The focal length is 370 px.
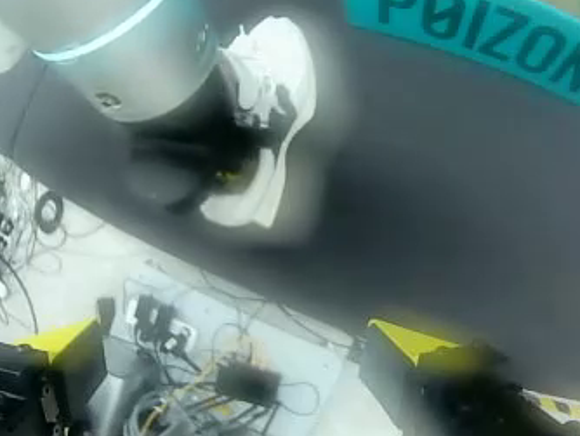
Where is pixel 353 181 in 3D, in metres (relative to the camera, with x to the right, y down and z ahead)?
(0.079, -0.044, 0.450)

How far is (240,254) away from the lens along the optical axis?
469 mm

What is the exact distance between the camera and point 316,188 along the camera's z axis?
458mm

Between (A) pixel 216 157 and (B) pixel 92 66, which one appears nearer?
(B) pixel 92 66

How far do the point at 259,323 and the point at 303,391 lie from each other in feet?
0.864

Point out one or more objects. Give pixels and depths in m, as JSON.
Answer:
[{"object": "shoe", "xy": [271, 108], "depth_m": 0.396}, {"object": "teal shoebox", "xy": [485, 7], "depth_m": 0.325}]

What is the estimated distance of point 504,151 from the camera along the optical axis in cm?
41.5

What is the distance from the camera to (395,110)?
44.8cm

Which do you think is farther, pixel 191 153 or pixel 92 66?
pixel 191 153

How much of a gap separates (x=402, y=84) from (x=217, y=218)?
295mm

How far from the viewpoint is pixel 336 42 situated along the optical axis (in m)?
0.473

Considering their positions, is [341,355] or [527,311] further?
[341,355]

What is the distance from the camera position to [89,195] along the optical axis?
52.7 centimetres

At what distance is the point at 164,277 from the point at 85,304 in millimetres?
489

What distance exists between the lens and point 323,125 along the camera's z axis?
1.522 ft

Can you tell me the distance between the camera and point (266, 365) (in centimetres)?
109.4

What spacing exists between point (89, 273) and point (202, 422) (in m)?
0.786

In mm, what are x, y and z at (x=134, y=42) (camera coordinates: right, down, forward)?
(-71, -82, 146)
